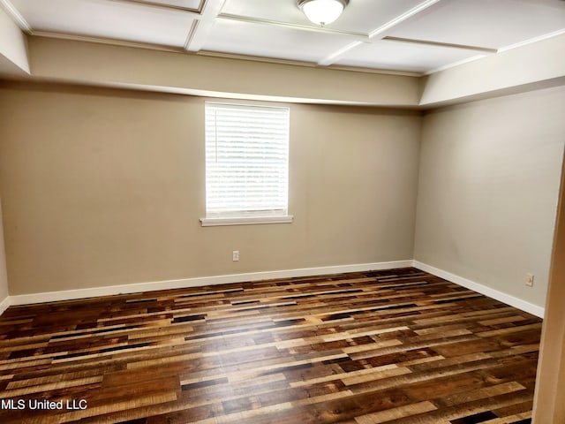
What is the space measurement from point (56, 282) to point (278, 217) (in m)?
2.47

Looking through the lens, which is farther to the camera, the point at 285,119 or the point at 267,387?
the point at 285,119

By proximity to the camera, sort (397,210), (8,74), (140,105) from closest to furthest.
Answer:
(8,74) → (140,105) → (397,210)

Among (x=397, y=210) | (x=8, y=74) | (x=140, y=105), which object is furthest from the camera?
(x=397, y=210)

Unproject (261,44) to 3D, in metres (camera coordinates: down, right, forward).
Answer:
(-1.52, -0.19, 3.34)

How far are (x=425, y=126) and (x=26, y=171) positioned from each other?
4648 millimetres

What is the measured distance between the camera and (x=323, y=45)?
332cm

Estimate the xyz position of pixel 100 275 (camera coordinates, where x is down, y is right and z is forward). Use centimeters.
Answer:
(67, -193, 389)

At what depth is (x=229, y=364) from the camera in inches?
103

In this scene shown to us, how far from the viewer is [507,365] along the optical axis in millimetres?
2674

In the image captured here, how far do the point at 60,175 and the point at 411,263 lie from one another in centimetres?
447

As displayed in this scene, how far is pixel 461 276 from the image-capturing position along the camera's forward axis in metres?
4.44

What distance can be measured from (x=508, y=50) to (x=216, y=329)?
362 centimetres

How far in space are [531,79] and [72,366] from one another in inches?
169

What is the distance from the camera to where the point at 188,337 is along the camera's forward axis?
301cm

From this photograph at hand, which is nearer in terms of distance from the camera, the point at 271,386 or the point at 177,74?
the point at 271,386

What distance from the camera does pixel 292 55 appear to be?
3.66 metres

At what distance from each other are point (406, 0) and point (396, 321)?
2596 millimetres

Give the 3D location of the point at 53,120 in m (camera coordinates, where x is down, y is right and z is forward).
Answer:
(-0.88, -2.22, 3.56)

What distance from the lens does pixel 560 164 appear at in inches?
127

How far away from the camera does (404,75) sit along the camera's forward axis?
4324 millimetres

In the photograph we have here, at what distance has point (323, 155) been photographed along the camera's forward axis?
4.59m

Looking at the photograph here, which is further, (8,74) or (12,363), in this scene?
(8,74)
